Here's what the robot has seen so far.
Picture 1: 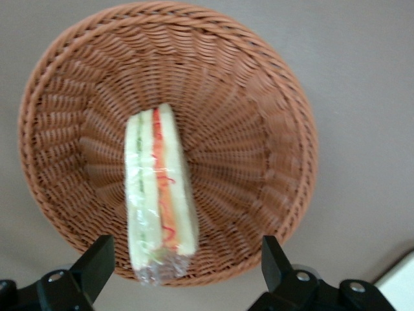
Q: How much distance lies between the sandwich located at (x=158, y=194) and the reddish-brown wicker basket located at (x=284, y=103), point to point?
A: 136 mm
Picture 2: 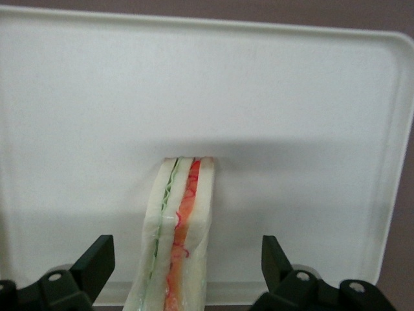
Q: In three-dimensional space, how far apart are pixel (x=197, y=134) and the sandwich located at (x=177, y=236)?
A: 94 mm
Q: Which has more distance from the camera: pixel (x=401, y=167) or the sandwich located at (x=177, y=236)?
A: Pixel (x=401, y=167)
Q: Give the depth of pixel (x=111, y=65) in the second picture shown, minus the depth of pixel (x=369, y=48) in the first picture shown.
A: -35 mm
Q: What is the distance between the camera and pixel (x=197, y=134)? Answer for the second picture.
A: 226 mm
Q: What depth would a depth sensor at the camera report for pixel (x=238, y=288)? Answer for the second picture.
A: 263 mm
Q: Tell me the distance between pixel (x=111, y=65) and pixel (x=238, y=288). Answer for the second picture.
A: 249 mm
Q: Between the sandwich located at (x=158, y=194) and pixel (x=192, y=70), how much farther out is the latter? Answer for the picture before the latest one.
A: 46 mm
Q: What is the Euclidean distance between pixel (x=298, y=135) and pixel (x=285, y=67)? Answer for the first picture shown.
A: 62 mm
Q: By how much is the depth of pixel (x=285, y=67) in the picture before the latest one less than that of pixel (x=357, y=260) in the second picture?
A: 54 mm
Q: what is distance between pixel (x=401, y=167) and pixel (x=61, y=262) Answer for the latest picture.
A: 347 mm
